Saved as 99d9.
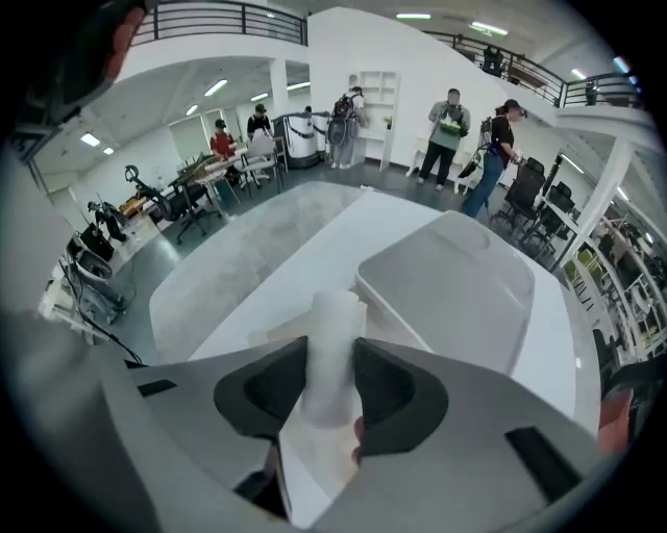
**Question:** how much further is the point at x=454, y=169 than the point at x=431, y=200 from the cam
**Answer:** about 1.2 feet

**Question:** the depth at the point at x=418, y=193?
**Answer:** about 6.2 feet

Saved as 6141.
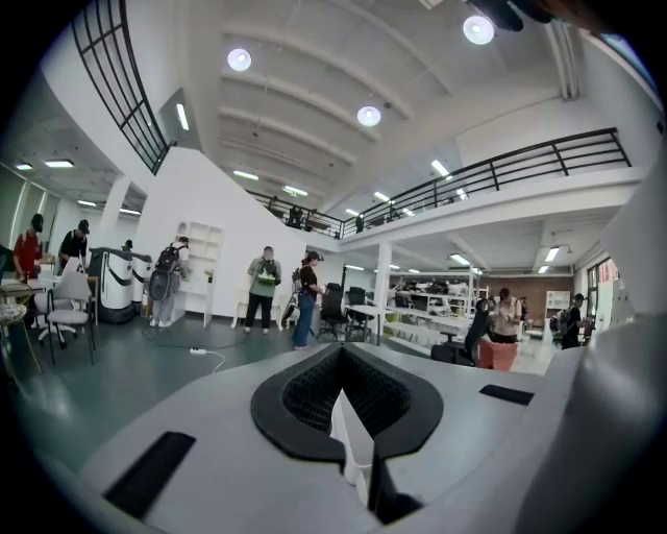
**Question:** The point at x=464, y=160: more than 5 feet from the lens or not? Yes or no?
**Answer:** yes

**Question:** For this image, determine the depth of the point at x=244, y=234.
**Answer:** about 10.0 feet

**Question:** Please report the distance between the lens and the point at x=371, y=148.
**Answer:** about 16.6 feet

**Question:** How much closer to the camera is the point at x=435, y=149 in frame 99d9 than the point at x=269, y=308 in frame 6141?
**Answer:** 3.2 feet

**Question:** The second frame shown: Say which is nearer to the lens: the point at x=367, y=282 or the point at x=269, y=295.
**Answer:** the point at x=269, y=295

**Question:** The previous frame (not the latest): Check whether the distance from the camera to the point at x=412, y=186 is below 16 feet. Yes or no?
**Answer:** yes

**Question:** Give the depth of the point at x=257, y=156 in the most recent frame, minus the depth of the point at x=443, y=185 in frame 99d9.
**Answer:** 11.9 feet

